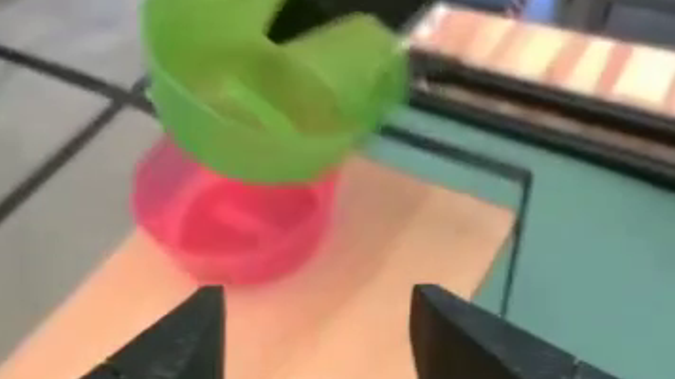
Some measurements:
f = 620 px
measured depth of the spot at pixel x=355, y=313 (meters): 0.320
closer to camera (the spot at pixel x=526, y=364 vs the magenta bowl): spot at pixel x=526, y=364
green bowl visible: yes
